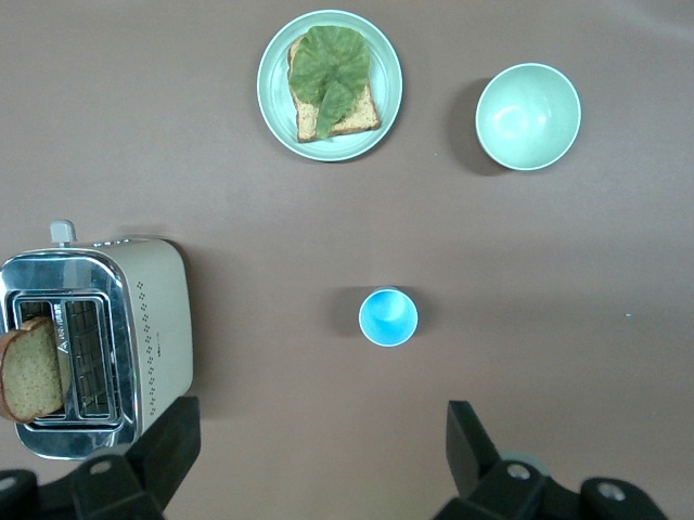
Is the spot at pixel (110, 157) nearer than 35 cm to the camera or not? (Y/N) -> N.
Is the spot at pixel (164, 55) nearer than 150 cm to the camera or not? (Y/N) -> Y.
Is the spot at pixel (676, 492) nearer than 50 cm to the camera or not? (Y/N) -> N.
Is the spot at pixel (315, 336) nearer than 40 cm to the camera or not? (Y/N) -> N.
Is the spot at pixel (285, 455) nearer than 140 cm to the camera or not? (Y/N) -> Y.
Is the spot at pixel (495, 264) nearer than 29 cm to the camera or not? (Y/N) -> N.
